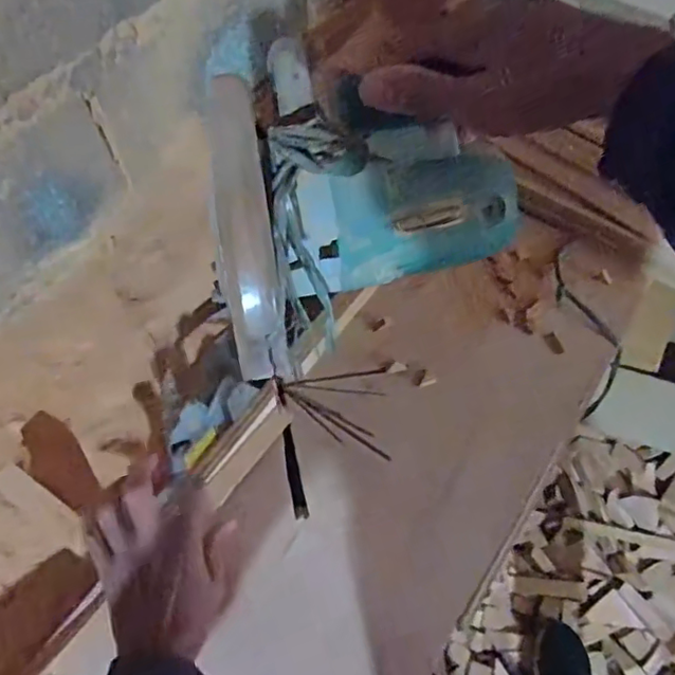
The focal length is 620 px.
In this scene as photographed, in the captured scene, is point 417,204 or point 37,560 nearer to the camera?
point 417,204

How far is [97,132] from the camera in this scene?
76.4cm

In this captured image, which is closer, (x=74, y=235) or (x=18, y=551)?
(x=18, y=551)

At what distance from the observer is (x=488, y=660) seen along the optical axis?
128.5 cm

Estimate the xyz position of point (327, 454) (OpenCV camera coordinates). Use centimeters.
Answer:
(-1.0, 12.6, 67.4)

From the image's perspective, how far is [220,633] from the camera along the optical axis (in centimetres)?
59.2

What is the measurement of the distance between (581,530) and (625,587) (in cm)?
14.0

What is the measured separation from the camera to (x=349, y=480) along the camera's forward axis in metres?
0.665

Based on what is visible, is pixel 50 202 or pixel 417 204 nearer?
pixel 417 204

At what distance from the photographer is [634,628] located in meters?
1.292

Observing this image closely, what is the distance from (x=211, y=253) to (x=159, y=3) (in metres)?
0.340

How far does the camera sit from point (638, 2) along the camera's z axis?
2.805ft

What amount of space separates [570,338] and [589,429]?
74.7 centimetres

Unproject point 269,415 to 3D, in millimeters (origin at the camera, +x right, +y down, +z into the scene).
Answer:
(-75, 85, 689)

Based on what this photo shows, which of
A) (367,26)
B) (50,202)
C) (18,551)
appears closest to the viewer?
(18,551)

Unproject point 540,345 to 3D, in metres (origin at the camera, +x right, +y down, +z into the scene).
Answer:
(0.245, 0.009, 0.747)

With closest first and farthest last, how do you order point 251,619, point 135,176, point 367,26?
point 251,619 → point 135,176 → point 367,26

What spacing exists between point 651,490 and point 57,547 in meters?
1.216

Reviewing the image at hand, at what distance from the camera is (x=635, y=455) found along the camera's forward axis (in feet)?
4.519

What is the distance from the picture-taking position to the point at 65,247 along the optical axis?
2.740 feet

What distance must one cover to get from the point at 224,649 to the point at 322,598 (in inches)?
4.07

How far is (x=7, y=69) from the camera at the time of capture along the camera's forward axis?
0.622m

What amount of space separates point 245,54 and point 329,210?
1.755 feet
